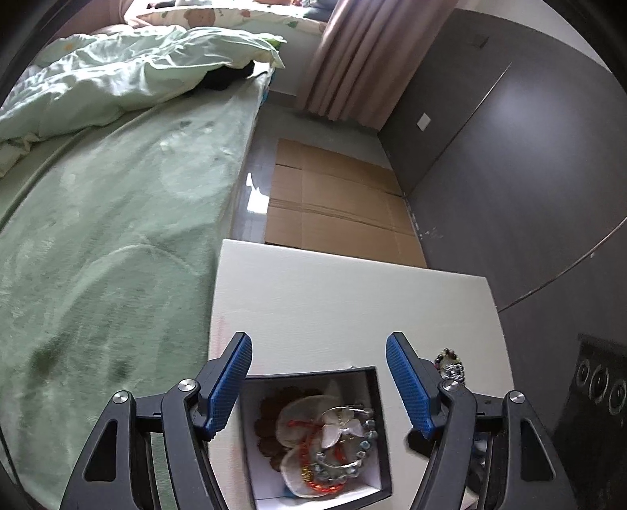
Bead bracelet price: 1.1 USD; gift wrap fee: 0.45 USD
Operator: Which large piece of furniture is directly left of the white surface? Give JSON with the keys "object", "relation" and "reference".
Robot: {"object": "bed", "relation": "next to", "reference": "white table"}
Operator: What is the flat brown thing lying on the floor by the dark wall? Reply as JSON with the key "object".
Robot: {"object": "flattened cardboard"}
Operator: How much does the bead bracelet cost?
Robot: The bead bracelet costs 1.1 USD.
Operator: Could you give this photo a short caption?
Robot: Robot gripper above a bedside table
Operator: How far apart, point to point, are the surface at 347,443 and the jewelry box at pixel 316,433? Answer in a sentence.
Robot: The Euclidean distance from the surface at 347,443 to the jewelry box at pixel 316,433 measures 26 mm.
